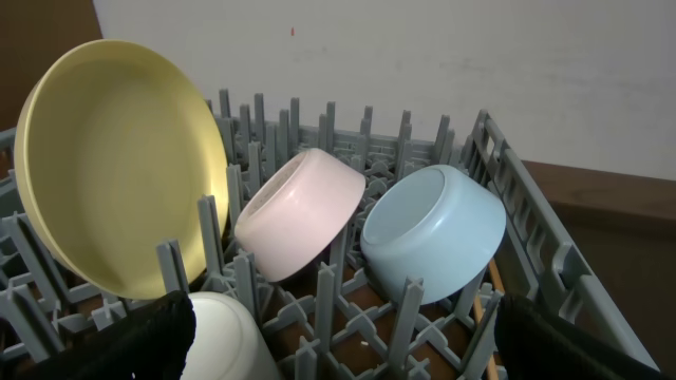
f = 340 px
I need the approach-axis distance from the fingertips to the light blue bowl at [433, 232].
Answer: 121 millimetres
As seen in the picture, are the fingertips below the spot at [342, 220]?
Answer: yes
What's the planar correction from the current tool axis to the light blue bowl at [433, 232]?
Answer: right by 62 millimetres, down by 53 millimetres
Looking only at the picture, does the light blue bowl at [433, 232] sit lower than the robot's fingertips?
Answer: no
